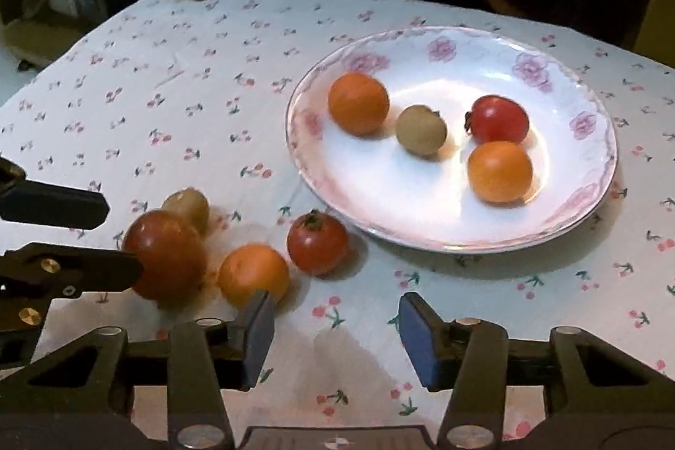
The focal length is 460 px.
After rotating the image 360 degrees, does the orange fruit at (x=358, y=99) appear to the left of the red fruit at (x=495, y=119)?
yes

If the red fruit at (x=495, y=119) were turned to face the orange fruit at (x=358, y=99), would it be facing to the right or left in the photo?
left

